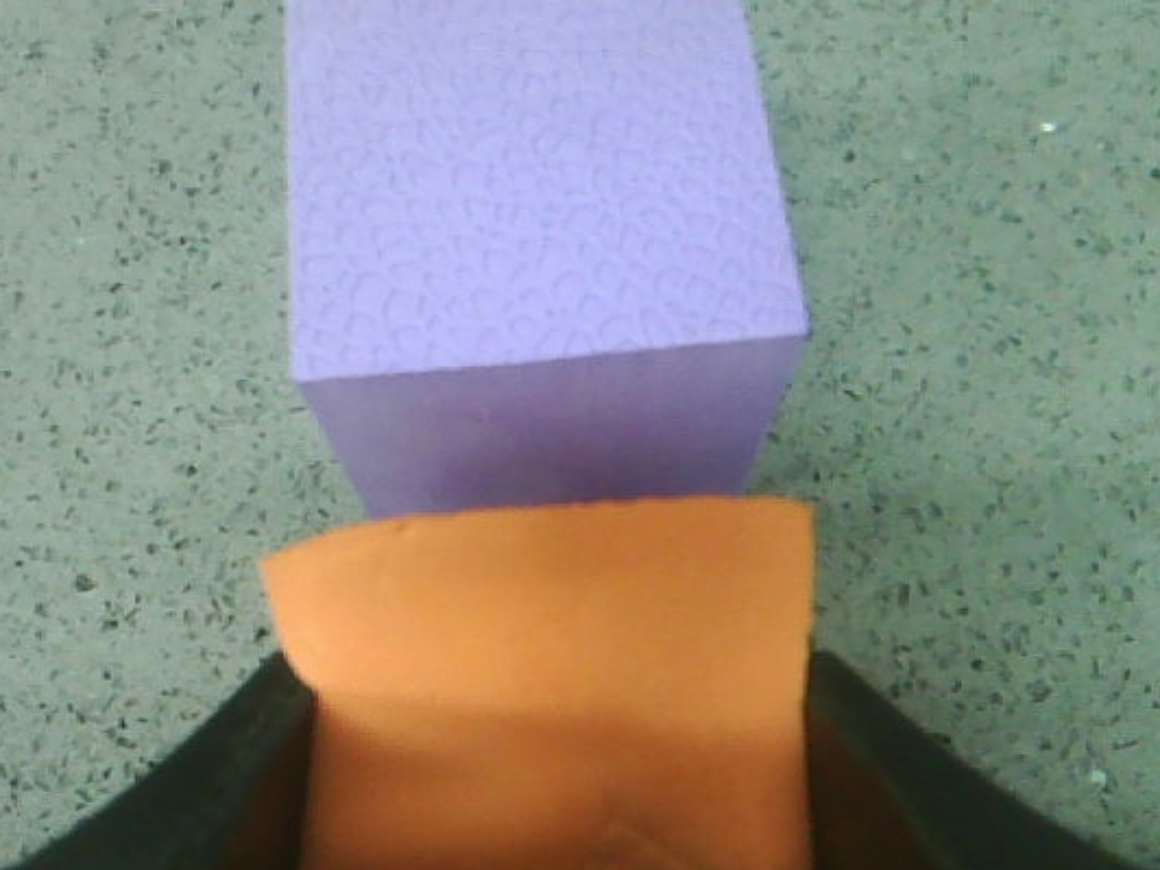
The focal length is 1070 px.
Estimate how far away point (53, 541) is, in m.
0.181
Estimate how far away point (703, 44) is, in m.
0.139
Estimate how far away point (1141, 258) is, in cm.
19.3
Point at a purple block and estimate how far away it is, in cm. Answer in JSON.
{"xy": [552, 310], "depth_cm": 12.5}
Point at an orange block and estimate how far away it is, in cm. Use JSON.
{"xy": [561, 838], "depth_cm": 10.0}
